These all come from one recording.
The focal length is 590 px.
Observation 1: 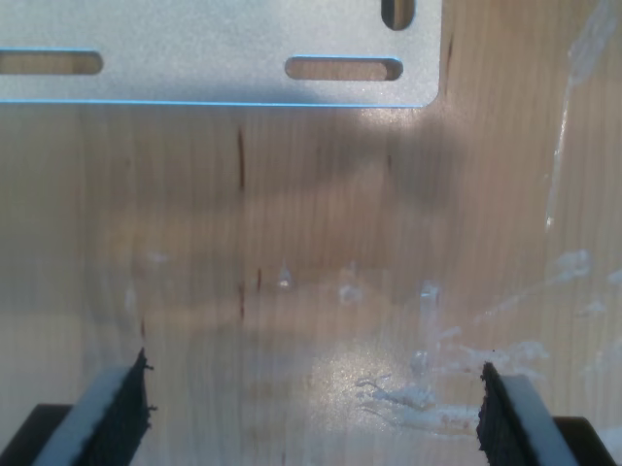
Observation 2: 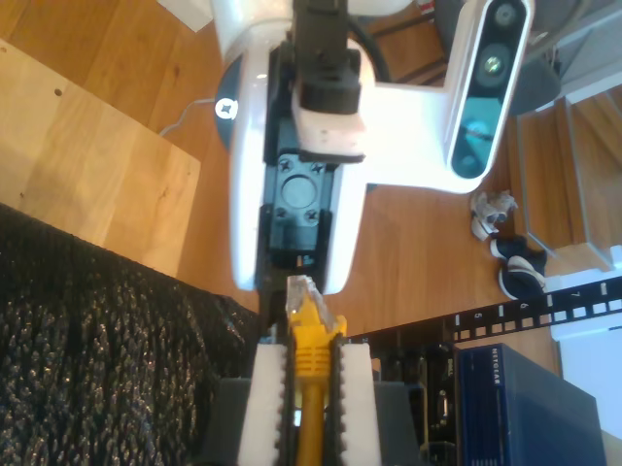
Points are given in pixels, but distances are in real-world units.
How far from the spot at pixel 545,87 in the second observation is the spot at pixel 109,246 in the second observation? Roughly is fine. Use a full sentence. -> The distance from the spot at pixel 109,246 in the second observation to the spot at pixel 545,87 in the second observation is 1902 millimetres.
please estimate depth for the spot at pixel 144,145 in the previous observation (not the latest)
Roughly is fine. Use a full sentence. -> Looking through the camera, the spot at pixel 144,145 in the previous observation (not the latest) is about 149 millimetres away.
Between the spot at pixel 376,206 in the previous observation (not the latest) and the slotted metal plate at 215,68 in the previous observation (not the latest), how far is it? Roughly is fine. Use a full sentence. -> The straight-line distance between the slotted metal plate at 215,68 in the previous observation (not the latest) and the spot at pixel 376,206 in the previous observation (not the latest) is 55 millimetres.
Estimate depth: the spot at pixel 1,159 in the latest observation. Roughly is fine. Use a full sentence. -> Looking through the camera, the spot at pixel 1,159 in the latest observation is about 577 millimetres away.
